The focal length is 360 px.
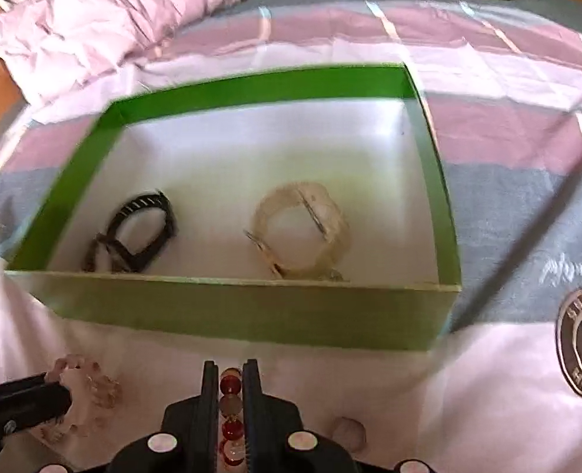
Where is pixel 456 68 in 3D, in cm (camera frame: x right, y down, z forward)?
(21.6, -21.5, 39.2)

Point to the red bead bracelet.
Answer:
[230,413]

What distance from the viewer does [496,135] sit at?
0.302 m

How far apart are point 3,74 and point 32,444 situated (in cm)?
75.5

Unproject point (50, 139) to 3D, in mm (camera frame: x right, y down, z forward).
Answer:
(-361, -163, 458)

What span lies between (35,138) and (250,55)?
373 millimetres

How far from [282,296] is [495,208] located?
0.195 metres

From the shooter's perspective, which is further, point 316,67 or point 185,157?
point 185,157

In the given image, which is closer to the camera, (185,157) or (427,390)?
(427,390)

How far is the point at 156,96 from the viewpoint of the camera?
305 mm

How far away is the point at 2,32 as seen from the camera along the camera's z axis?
47.3 centimetres

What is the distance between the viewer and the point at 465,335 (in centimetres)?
18.9

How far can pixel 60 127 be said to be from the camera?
475 millimetres

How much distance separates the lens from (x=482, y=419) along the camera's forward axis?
0.535 feet

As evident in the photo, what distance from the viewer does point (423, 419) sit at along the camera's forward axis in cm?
17.0

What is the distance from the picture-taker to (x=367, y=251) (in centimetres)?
24.3

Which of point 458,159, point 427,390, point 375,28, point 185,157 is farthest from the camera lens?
point 375,28

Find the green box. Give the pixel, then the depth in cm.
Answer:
(239, 309), 17.7 cm

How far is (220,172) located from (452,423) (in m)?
0.268
